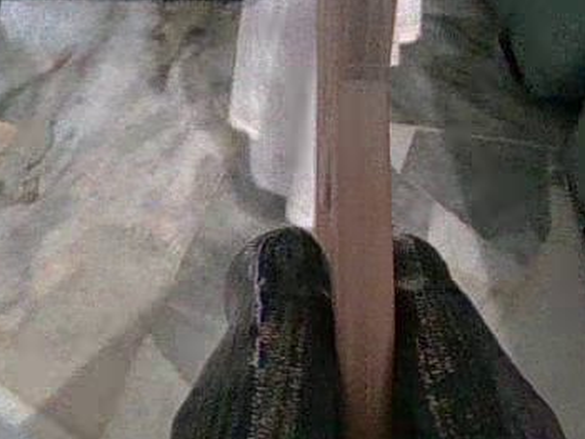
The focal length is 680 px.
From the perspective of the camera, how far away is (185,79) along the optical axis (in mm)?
1052

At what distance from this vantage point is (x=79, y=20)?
3.618 feet

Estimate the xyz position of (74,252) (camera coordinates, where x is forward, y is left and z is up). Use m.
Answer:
(0.848, 0.274, -0.043)

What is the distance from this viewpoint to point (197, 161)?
0.956m

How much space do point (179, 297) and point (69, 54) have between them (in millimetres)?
463

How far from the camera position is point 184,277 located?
0.845m

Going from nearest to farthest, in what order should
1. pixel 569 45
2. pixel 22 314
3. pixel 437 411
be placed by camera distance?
pixel 437 411 < pixel 22 314 < pixel 569 45

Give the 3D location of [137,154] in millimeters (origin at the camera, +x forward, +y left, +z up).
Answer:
(951, 216, 90)

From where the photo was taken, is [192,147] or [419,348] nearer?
[419,348]

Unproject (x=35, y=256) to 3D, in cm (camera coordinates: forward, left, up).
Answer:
(83.9, 31.9, -4.6)

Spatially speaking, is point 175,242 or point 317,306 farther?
point 175,242

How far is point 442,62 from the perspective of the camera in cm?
115.7

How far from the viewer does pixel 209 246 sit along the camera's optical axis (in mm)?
877

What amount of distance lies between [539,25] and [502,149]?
19.0 cm

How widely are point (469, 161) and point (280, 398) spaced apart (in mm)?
1007

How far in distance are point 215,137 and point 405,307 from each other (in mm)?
931

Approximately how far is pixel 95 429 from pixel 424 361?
0.735 metres

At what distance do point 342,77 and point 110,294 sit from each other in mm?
783

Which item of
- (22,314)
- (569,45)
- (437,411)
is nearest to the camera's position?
(437,411)

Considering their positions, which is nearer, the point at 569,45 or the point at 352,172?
the point at 352,172

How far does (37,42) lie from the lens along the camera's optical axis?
105.9 cm

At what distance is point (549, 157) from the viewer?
1.051 meters

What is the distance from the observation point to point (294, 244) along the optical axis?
82 mm
